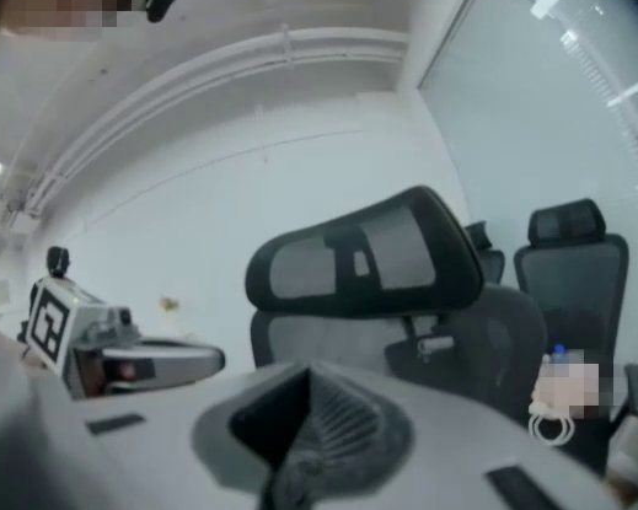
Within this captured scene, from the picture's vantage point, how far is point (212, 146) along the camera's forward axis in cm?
140.9

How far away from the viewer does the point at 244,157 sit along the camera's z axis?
1395 mm

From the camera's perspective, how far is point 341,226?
0.311 m

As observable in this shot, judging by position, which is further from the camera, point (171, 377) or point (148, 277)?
point (148, 277)

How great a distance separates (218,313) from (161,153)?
1.728 metres

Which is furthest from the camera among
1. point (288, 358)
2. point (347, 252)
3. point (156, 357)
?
point (288, 358)

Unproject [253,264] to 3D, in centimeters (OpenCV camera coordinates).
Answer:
(-12.1, 1.7, 33.0)

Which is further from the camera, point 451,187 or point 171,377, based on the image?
point 451,187

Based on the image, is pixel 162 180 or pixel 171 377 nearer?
pixel 171 377

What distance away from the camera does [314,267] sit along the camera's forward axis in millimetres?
311

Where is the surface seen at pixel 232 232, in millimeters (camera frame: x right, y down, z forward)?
(-651, -177, 1325)

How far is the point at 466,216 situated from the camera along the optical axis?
1.112 meters

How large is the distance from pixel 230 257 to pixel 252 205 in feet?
1.403

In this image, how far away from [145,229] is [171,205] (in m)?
0.360

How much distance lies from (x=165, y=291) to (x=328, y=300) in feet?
5.432

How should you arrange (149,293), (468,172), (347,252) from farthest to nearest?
(149,293), (468,172), (347,252)

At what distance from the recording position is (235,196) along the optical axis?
1357 millimetres

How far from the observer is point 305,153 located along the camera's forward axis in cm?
140.2

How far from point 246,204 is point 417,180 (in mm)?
1357

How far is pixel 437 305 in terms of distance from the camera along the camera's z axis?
185 mm

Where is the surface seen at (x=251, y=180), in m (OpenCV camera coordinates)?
(-0.526, -0.602, 1.373)

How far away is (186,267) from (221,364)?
1533 millimetres

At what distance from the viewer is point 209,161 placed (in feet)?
4.563
